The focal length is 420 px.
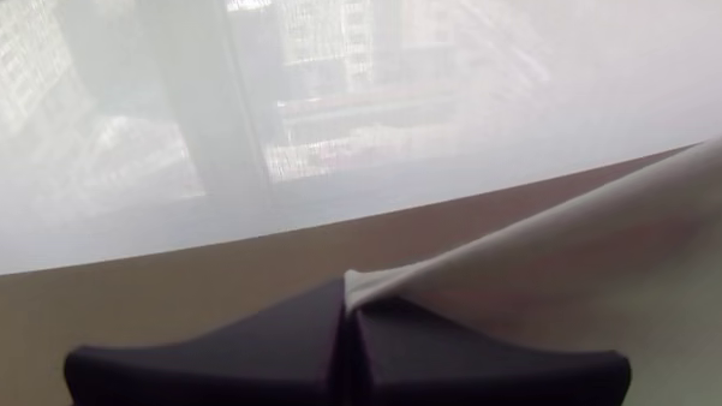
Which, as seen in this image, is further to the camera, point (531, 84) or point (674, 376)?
point (531, 84)

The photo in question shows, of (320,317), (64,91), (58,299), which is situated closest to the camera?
(320,317)

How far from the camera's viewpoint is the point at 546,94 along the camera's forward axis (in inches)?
16.82

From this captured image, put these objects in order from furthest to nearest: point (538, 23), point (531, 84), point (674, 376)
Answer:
point (531, 84) > point (538, 23) > point (674, 376)

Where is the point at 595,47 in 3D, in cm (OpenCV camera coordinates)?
(26.7, -17.2, 39.2)

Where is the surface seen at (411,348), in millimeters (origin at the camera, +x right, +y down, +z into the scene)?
(8, 22, 58)

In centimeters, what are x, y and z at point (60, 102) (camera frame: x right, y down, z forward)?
(-29.2, -9.5, 31.8)

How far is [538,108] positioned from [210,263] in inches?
15.60

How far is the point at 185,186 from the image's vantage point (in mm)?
423

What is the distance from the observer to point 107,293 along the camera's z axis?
0.607ft

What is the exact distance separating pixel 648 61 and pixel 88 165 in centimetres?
67.8

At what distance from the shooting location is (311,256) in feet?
0.65

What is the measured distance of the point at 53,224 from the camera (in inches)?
16.44

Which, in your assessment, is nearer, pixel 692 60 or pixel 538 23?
pixel 538 23

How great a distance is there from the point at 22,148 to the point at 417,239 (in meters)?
0.42

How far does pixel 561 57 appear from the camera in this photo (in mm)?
396

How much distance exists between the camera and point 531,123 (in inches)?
17.77

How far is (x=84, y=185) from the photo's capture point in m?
0.39

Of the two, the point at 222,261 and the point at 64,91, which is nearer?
the point at 222,261

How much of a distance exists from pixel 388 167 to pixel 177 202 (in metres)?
0.24

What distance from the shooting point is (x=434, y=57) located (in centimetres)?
37.7

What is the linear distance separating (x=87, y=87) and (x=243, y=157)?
0.18 metres

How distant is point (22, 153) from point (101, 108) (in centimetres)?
12.8
